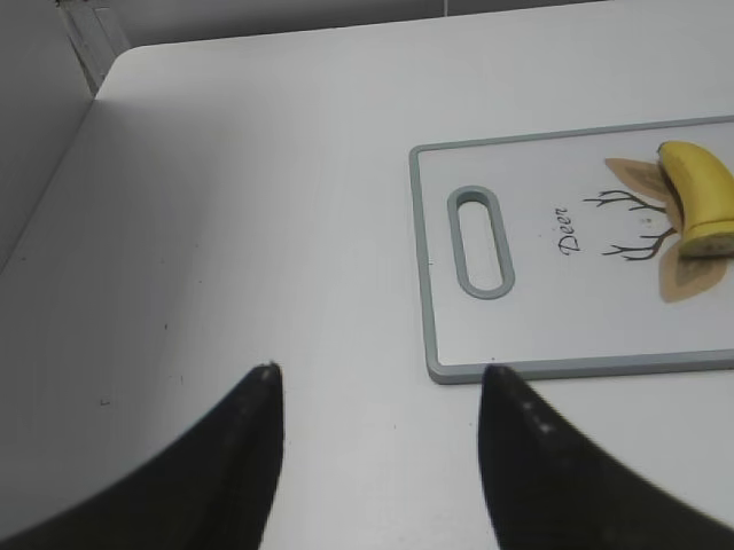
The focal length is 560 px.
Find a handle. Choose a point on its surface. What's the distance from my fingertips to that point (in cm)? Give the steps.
Where the fingertips would meet: pixel (381, 410), depth ≈ 12.0 cm
Handle: pixel (473, 194), depth ≈ 45.1 cm
Ahead = object depth − fingertip depth = 45.1 − 12.0 = 33.1 cm
Right of the fingertips ≈ 8.0 cm
Down from the fingertips ≈ -8.4 cm
Total distance = √(ahead² + right² + down²) = √(33.1² + 8.0² + (-8.4)²) = 35.1 cm
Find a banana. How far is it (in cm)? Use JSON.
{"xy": [702, 180], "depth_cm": 40.1}
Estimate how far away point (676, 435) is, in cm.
32.7
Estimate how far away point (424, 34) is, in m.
0.61
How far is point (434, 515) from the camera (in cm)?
31.0
